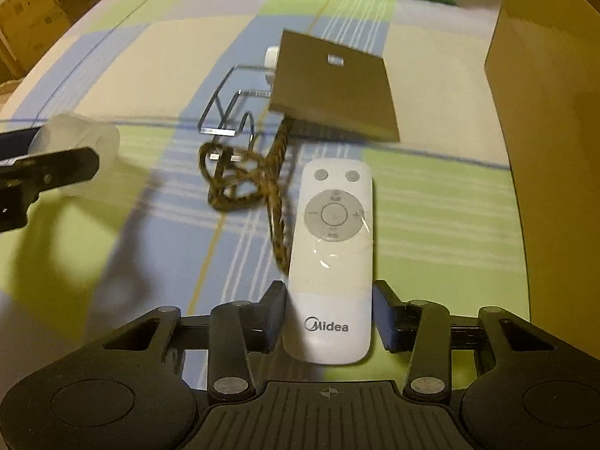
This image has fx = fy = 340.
The real-world width of the white remote near (328, 314) is close to 4 cm.
The vector from the cardboard box near (595, 121) to the white remote near (328, 314) has a length of 14 cm.
